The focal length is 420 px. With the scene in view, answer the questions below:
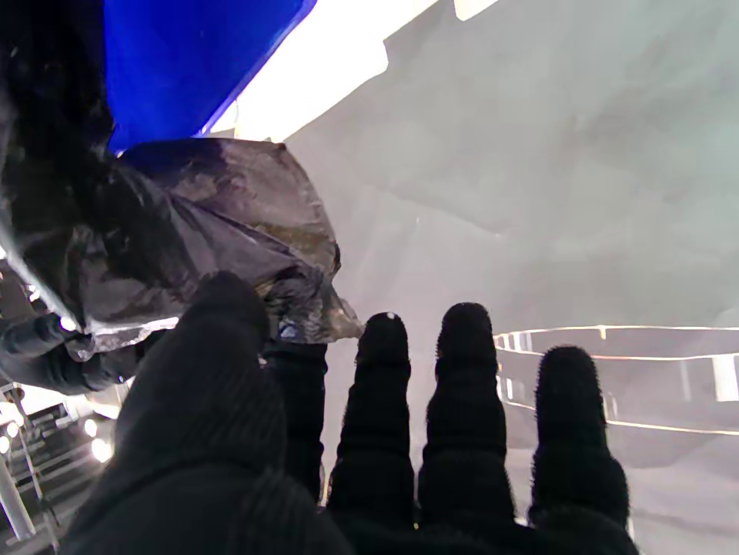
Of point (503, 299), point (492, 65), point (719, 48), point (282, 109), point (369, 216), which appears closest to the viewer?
point (719, 48)

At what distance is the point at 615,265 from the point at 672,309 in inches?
3.01

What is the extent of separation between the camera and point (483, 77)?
58.0 cm

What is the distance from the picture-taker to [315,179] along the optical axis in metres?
0.82

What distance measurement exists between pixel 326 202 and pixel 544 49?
435mm

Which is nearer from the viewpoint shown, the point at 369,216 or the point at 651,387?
the point at 651,387

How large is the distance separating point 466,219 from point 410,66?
241 millimetres

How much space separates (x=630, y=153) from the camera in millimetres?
482

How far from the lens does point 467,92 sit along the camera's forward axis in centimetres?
59.7

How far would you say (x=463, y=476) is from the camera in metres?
0.10

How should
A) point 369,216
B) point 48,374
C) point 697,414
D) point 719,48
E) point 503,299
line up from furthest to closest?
1. point 369,216
2. point 503,299
3. point 697,414
4. point 719,48
5. point 48,374

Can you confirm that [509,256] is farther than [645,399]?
Yes

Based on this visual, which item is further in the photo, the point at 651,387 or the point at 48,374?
the point at 651,387

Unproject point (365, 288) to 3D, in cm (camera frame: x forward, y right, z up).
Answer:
(80.0, -0.9, -2.2)

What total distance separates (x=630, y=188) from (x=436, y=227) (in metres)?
0.27

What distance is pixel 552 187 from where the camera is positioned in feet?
1.81

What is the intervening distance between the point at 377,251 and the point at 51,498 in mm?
5787

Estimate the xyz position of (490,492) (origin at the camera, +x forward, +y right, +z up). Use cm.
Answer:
(10.3, 3.0, -5.3)

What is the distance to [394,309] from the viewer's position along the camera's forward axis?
0.77 meters

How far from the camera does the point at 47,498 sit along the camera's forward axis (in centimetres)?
453.0

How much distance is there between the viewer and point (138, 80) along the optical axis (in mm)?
363

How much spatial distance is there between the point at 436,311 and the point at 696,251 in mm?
365

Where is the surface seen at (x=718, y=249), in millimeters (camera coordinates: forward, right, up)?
(433, 359, 29)
